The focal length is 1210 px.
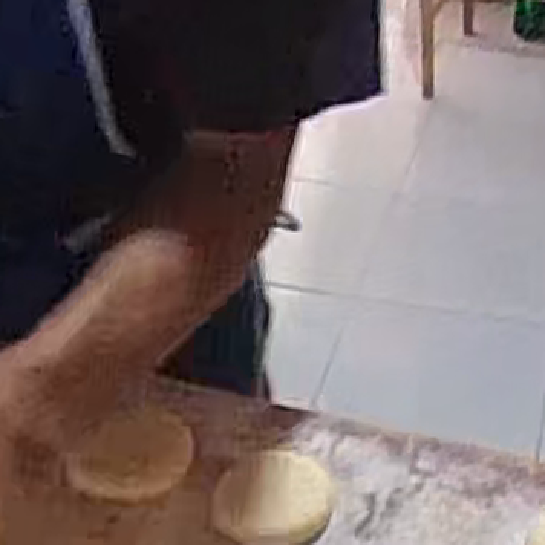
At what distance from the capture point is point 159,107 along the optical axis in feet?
2.764

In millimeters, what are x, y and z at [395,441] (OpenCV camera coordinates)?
(71, 97, 687)

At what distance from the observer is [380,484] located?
66.6 centimetres

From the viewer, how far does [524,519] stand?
0.633 meters

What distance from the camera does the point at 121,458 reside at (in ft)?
2.189

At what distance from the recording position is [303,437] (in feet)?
2.302

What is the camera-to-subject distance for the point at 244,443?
700 millimetres

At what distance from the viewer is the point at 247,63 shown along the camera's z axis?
88.5cm

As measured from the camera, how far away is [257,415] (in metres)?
0.713

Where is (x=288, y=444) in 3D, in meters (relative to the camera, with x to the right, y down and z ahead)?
(0.009, 0.099, 0.696)

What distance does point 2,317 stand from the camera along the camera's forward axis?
0.885 m

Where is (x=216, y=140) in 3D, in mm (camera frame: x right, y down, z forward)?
(-41, -100, 922)
